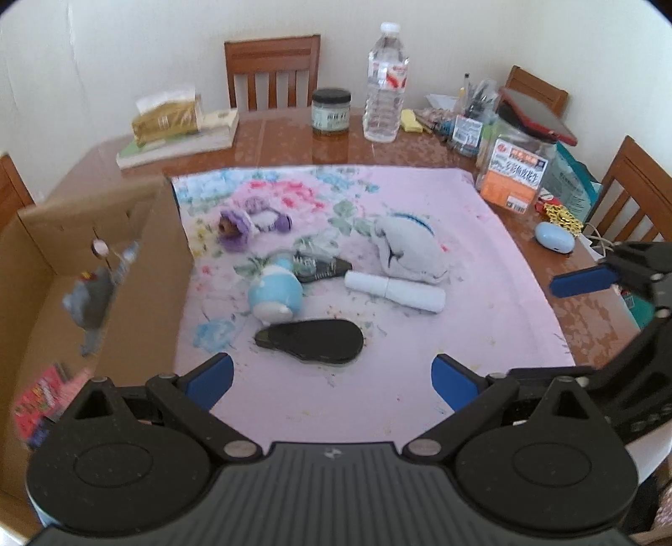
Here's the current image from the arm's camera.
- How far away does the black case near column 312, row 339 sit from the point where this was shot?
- 246 mm.
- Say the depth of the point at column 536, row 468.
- 45 mm.
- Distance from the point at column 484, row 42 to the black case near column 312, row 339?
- 1527 mm.
